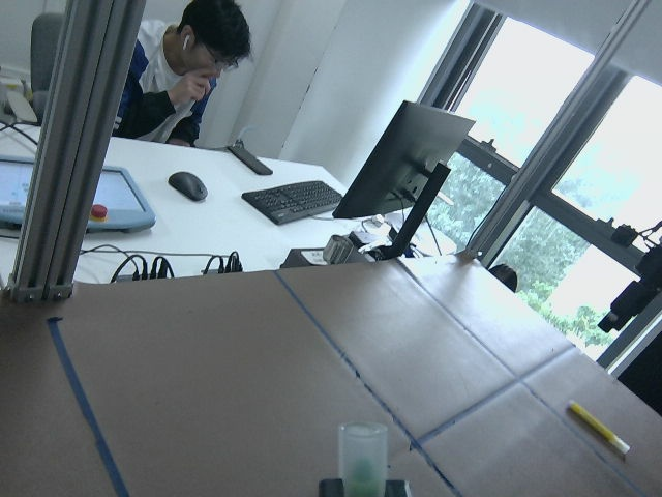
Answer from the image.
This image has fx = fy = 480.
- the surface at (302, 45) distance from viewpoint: 2.32 m.
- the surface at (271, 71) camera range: 2.46 m.
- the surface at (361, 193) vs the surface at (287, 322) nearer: The surface at (287, 322).
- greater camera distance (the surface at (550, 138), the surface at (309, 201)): The surface at (309, 201).
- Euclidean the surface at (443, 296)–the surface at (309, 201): 0.54 m.
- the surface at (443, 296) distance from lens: 1.17 m.
